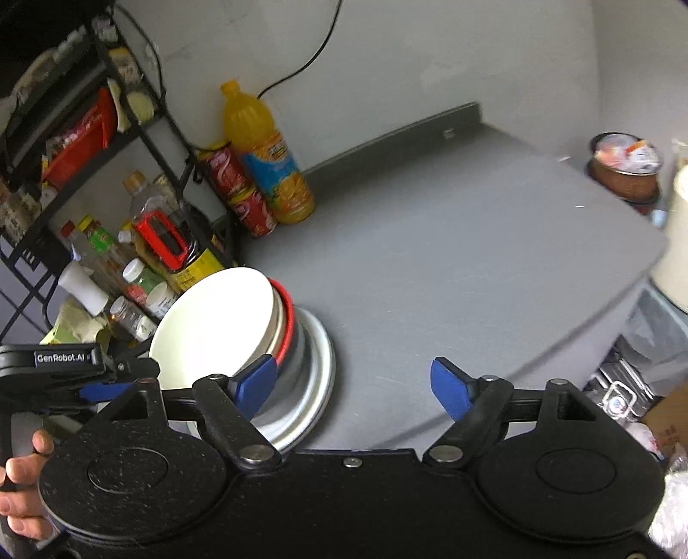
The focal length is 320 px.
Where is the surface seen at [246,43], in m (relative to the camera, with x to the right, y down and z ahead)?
(-0.183, -0.407, 0.403)

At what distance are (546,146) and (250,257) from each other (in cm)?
83.9

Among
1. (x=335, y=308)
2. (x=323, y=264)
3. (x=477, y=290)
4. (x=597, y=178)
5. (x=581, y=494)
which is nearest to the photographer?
(x=581, y=494)

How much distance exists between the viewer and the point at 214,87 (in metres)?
0.437

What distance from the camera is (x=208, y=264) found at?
439mm

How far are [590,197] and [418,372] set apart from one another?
37.5 cm

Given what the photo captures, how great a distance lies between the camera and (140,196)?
1.183 feet

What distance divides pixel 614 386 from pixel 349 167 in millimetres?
829

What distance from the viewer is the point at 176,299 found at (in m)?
0.484

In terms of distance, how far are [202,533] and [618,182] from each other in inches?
35.67

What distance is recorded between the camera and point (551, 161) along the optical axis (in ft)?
1.493

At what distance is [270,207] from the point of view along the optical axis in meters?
0.552

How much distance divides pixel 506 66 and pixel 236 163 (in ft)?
2.080

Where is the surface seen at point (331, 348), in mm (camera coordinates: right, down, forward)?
(-25, 69, 334)

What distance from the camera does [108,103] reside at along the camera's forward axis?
26.5 cm

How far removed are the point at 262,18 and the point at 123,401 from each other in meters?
0.579

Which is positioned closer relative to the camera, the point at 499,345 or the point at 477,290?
the point at 499,345

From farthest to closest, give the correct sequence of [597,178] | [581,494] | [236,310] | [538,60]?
1. [597,178]
2. [538,60]
3. [236,310]
4. [581,494]

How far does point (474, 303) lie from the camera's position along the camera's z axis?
34.2 centimetres

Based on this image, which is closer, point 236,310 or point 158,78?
point 236,310

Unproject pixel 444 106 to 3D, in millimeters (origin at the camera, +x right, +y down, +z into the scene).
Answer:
(194, -380, 589)

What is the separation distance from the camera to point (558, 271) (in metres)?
0.324

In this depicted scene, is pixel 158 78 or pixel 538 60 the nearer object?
pixel 158 78
